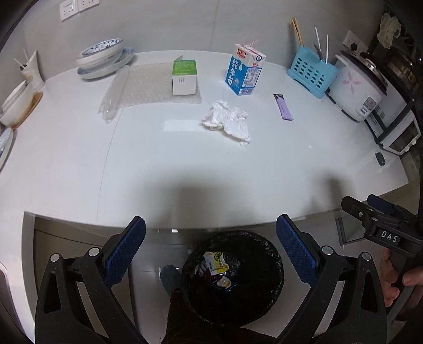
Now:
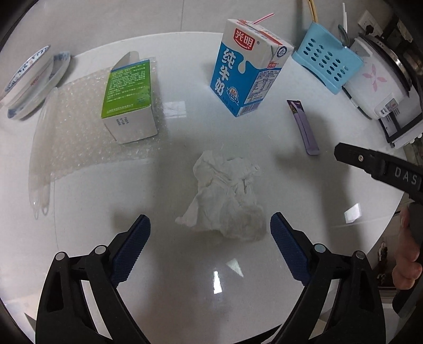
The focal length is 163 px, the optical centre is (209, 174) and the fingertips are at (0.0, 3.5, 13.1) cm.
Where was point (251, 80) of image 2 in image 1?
[244, 72]
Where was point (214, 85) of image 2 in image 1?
[227, 80]
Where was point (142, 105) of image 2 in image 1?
[193, 74]
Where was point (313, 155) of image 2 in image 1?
[287, 119]
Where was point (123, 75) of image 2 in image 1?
[181, 63]
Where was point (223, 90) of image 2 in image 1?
[232, 82]
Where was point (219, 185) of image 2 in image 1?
[224, 112]
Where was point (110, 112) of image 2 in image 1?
[177, 74]
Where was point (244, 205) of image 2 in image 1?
[237, 123]
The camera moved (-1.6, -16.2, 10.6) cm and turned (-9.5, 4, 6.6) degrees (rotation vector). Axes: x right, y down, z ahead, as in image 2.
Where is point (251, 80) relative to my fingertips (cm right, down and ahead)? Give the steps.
In image 1: (244, 72)
Lens distortion: too large to triangulate
Depth ≈ 14.1 cm
Right of the camera ≈ 4.2 cm
Down from the camera ≈ -9.5 cm
Offset = (right, down, depth) − fingertips = (4.2, -9.5, 14.1) − (0.0, 3.5, 13.1) = (4.2, -13.0, 1.0) cm
Would the fingertips close on that exact spot? no
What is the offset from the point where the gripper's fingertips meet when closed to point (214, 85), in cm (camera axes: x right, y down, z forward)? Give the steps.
In image 1: (227, 80)
Lens distortion: too large to triangulate
Depth ≈ 19.7 cm
Right of the camera ≈ 0.6 cm
Down from the camera ≈ -12.0 cm
Offset = (right, down, depth) − fingertips = (0.6, -12.0, 19.7) − (0.0, 3.5, 13.1) = (0.6, -15.5, 6.6) cm
Would the fingertips close on that exact spot? no
